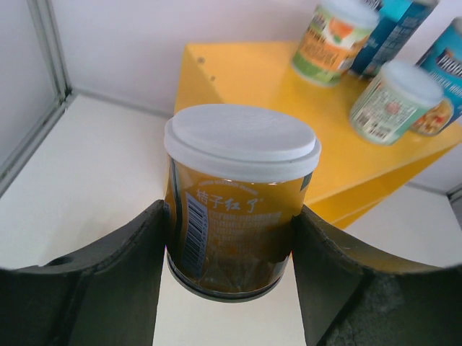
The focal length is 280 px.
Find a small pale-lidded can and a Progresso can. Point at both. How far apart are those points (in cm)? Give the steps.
Small pale-lidded can: pixel (403, 91), depth ≈ 27.2 cm
Progresso can: pixel (401, 16), depth ≈ 33.4 cm
Gap across the image ≈ 11.5 cm
Depth gap = 33.4 − 27.2 = 6.2 cm
Total distance = √(gap across the image² + depth gap²) = √(11.5² + 6.2²) = 13.1 cm
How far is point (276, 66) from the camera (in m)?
0.365
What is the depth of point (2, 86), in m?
0.536
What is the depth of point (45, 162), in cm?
58.0
